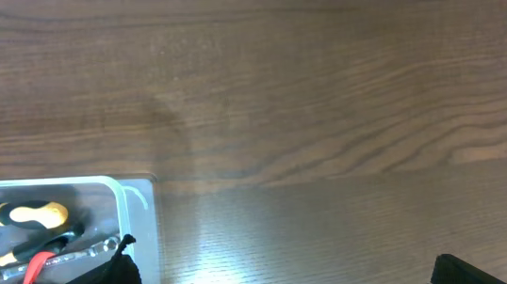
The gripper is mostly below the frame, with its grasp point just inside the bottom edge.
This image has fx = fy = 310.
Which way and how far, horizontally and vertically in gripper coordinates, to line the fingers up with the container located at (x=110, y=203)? Left 7.8 in / down 4.4 in
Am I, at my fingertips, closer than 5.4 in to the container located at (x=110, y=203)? No
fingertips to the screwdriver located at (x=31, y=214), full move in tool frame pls Left 10.4 in / down 4.1 in / forward 7.6 in
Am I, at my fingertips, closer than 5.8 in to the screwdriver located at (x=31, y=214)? No
